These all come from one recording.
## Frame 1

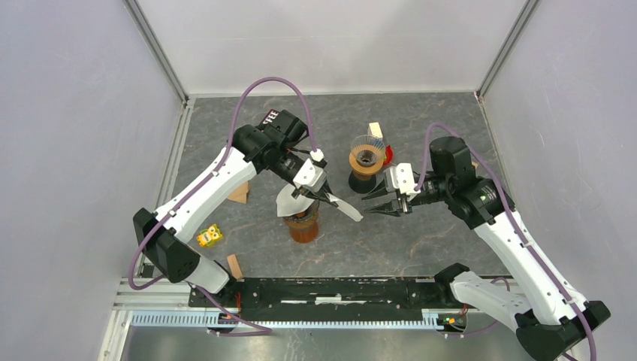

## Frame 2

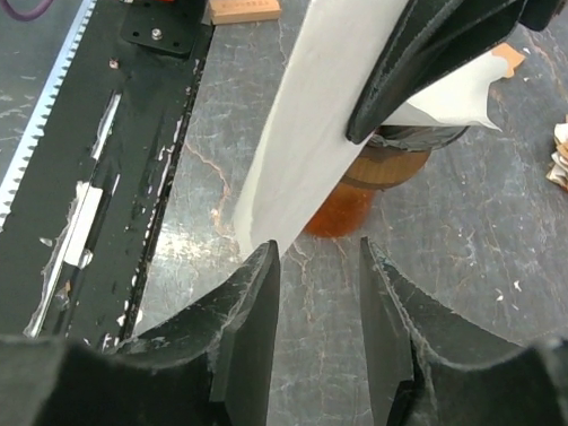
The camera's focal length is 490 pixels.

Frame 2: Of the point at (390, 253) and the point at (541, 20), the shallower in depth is the point at (541, 20).
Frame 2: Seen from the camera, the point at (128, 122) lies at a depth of 47.0 centimeters.
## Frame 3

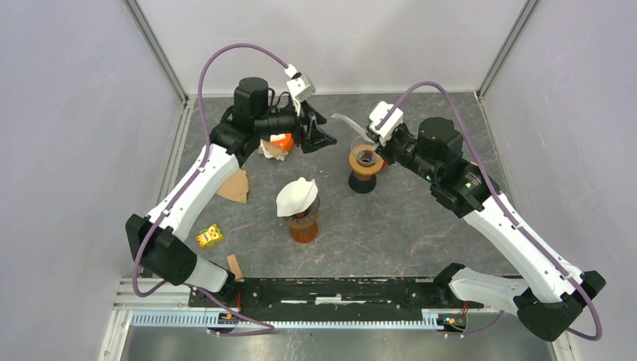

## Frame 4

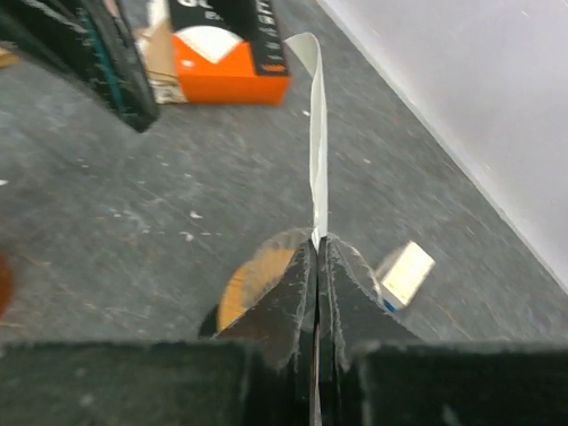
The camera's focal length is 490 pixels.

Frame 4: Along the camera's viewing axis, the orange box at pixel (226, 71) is 53.5 centimeters out.
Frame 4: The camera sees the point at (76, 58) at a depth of 15.7 centimeters.
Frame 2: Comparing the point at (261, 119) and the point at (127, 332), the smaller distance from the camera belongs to the point at (127, 332).
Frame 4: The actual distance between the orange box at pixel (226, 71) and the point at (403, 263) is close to 27.9 centimeters.
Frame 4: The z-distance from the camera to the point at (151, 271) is 48.2 centimeters.
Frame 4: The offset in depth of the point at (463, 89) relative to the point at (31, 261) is 18.3 centimeters.
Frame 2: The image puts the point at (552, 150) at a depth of 54.3 centimeters.
